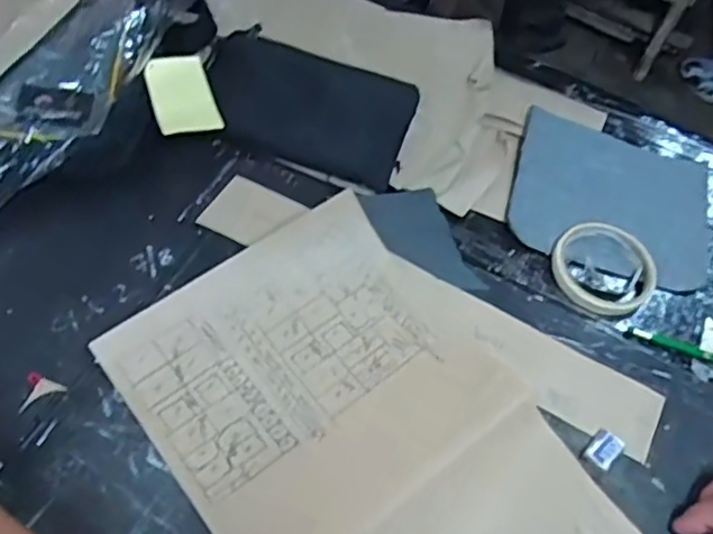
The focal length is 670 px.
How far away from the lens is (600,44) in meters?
1.769

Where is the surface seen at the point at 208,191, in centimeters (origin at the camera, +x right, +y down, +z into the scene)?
(-13.4, -6.9, 60.2)

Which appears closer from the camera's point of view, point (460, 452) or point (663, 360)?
point (460, 452)

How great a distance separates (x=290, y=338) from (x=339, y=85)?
0.267 m

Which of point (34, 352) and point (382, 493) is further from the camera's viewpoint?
point (34, 352)

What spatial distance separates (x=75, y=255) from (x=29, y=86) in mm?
161

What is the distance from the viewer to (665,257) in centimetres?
60.9

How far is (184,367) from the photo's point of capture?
0.487 meters

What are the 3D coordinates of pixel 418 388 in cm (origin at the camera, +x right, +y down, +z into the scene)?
(4.6, 9.0, 49.1)

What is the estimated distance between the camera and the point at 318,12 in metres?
0.723

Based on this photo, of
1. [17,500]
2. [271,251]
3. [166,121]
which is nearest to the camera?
[17,500]

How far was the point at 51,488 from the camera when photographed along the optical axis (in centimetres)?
43.4

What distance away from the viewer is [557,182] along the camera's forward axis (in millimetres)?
633

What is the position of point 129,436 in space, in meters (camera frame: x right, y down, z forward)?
(-0.156, 0.117, 0.457)

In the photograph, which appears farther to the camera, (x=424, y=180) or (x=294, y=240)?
(x=424, y=180)

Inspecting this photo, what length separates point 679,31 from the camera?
1.716 m

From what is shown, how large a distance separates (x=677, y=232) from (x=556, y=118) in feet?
0.534

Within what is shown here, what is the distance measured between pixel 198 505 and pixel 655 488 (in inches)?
12.52

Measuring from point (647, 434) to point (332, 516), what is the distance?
0.239 meters

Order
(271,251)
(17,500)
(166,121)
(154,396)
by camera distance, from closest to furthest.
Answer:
(17,500) < (154,396) < (271,251) < (166,121)

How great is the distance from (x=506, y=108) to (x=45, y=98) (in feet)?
1.433

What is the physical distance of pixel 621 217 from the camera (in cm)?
62.4

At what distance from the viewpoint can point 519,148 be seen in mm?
646
